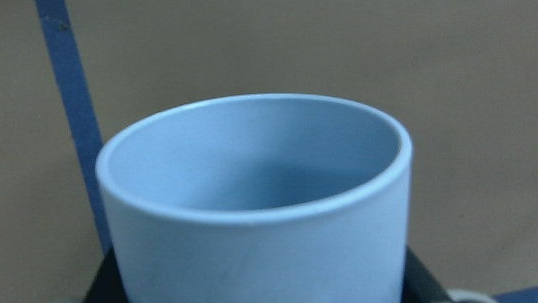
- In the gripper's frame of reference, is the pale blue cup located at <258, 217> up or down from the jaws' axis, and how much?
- Up by 3.8 cm
